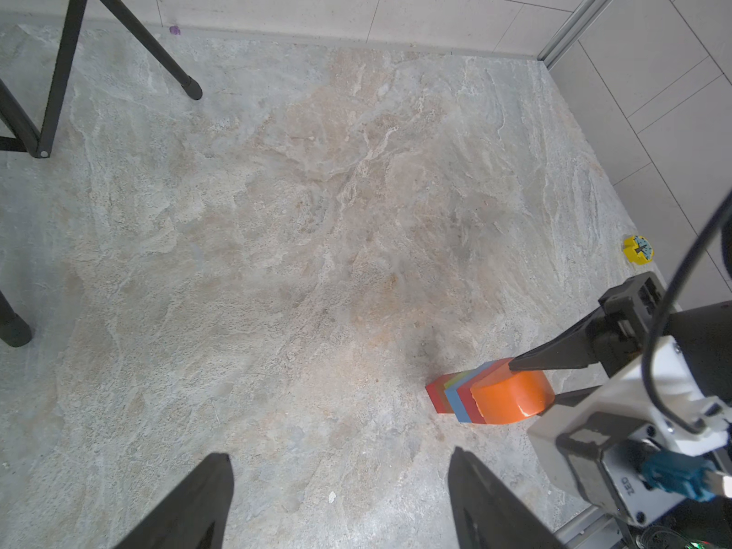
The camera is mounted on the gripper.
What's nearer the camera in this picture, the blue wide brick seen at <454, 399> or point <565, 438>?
Point <565, 438>
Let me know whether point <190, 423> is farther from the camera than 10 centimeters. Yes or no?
Yes
